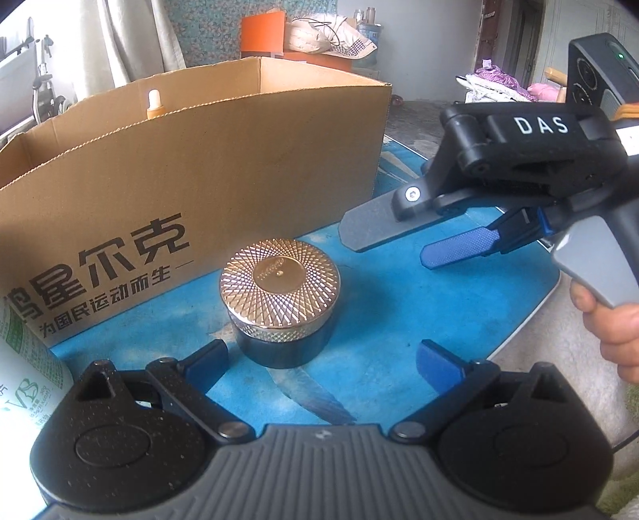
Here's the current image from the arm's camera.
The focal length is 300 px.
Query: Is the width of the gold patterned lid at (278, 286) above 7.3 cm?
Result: No
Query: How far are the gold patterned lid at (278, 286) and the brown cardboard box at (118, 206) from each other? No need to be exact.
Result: About 9 cm, straight-line.
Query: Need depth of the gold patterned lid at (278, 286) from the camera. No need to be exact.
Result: Roughly 14 cm.
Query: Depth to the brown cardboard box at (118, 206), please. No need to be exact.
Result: Its depth is about 12 cm.
